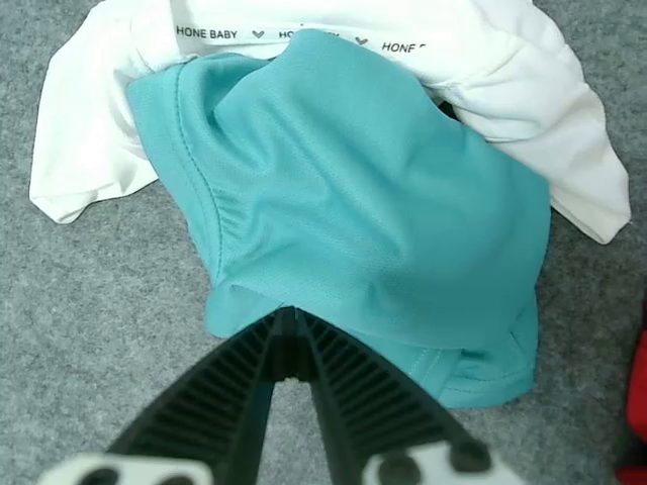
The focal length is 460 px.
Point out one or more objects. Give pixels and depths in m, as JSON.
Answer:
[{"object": "white shirt", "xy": [505, 82], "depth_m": 0.186}, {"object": "teal shirt", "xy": [354, 202], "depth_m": 0.169}]

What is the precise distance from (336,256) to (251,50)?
0.102 metres

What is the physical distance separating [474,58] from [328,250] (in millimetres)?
97

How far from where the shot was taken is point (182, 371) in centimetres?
24.0

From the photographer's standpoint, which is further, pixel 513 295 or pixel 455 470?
pixel 513 295

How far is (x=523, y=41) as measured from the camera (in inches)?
7.15

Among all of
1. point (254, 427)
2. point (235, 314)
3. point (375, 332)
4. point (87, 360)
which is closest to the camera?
point (254, 427)

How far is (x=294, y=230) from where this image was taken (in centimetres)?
19.7

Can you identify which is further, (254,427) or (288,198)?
(288,198)

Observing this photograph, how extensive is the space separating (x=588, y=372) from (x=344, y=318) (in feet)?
0.434

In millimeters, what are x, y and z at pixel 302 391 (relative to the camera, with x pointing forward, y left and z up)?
(234, 10, -76)

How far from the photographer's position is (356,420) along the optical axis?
8.6 cm

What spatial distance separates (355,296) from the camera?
0.184 meters

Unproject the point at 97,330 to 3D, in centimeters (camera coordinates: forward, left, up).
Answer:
(24.4, 11.9, -4.6)

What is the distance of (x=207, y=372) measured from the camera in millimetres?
99

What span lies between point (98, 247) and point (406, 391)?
207 millimetres

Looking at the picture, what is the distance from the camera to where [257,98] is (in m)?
0.170

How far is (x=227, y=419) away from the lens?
0.281 ft
